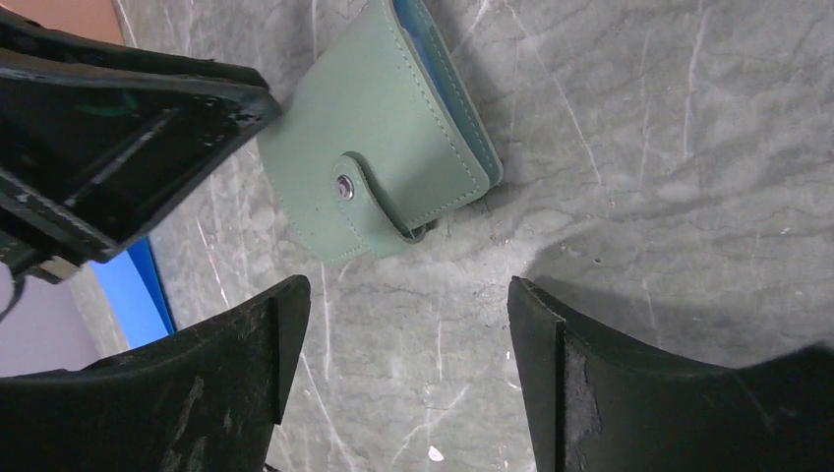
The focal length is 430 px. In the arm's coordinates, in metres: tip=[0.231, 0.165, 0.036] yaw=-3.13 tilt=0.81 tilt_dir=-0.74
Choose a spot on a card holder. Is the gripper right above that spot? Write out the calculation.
Card holder: pixel (374, 148)
Where the gripper would land: (455, 260)
Error right in the image ≈ -0.023 m
Error up in the image ≈ 0.045 m
Image right, in the arm's axes = (cos(yaw), sin(yaw)) = (cos(-3.13), sin(-3.13)) = (-1.000, -0.012)
Image up, in the arm's axes = (-sin(yaw), cos(yaw)) = (0.012, -1.000)
Move = error right × image right + error up × image up = -0.023 × (-1.000, -0.012) + 0.045 × (0.012, -1.000) = (0.024, -0.045) m
New position = tip + move = (0.231, 0.165) + (0.024, -0.045) = (0.255, 0.120) m
Length of the move = √(0.024² + (-0.045)²) = 0.051 m
Lined up (within 0.02 m)? 0.051 ≥ 0.02, so no
